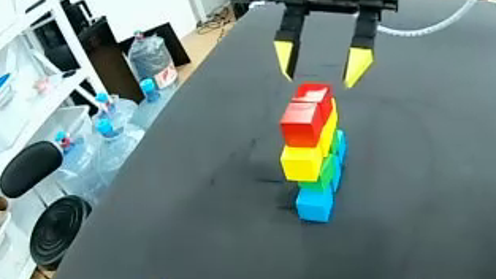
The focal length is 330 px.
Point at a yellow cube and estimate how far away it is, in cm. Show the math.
Pixel: (301, 162)
Endpoints: (280, 163), (320, 165)
Apparent span = sqrt((320 - 280)**2 + (165 - 163)**2) = 40 px
True span ~ 3.6 cm
Depth = focal length * true span / apparent span = 330 * 3.6 / 40 = 29.7 cm
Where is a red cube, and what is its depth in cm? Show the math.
Pixel: (301, 122)
Endpoints: (303, 102), (303, 146)
Apparent span = 146 - 102 = 44 px
True span ~ 4.1 cm
Depth = focal length * true span / apparent span = 330 * 4.1 / 44 = 30.7 cm
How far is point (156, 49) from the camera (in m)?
1.958
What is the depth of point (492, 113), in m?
0.411
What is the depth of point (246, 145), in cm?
46.5
